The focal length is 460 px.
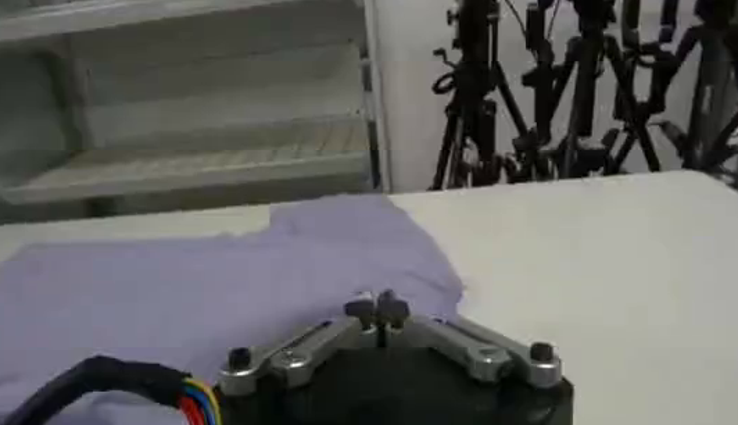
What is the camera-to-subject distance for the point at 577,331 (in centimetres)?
35.3

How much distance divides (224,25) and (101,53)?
1.255 feet

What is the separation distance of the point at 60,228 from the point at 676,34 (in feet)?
4.65

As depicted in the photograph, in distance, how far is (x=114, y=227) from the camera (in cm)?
64.2

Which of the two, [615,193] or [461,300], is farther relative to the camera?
[615,193]

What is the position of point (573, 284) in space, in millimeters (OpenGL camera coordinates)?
(181, -63, -407)

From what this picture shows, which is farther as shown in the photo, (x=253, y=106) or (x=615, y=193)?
(x=253, y=106)

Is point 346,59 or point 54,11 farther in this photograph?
point 346,59

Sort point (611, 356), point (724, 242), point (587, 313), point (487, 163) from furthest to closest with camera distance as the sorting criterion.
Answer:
point (487, 163) → point (724, 242) → point (587, 313) → point (611, 356)

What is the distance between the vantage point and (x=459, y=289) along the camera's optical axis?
41.4cm

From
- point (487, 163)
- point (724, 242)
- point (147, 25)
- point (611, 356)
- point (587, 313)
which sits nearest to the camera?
point (611, 356)

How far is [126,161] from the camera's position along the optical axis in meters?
1.23

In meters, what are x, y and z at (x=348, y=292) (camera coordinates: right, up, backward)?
(-0.019, -0.074, -0.431)

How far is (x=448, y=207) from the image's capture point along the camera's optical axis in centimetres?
57.4

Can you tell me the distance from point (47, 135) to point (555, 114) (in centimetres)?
137.6

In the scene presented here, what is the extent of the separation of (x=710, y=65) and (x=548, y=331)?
1.02 m

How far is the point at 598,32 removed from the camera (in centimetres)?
103.0

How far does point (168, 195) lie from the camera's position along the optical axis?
4.573 feet

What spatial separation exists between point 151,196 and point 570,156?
1196 mm

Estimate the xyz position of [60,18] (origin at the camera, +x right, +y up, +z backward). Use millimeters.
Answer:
(-645, 403, -943)

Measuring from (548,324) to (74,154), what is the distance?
145.8 cm

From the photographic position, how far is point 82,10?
958 millimetres

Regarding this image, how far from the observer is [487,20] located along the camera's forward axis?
0.90m
